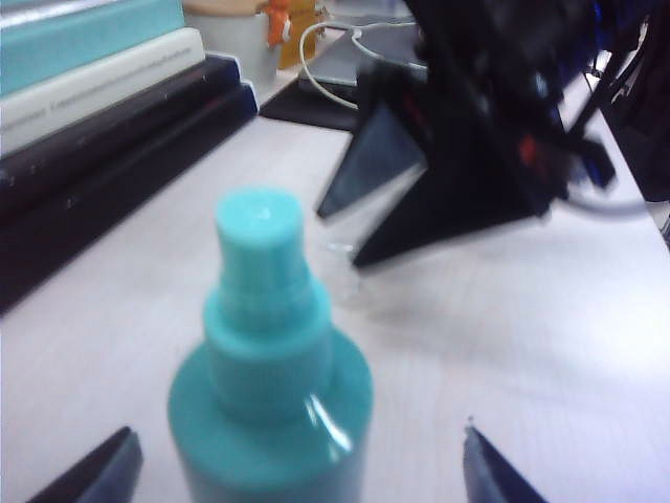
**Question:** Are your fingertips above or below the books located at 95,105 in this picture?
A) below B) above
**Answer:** A

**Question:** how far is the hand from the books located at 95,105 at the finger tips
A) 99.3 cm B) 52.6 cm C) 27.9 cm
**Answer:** C

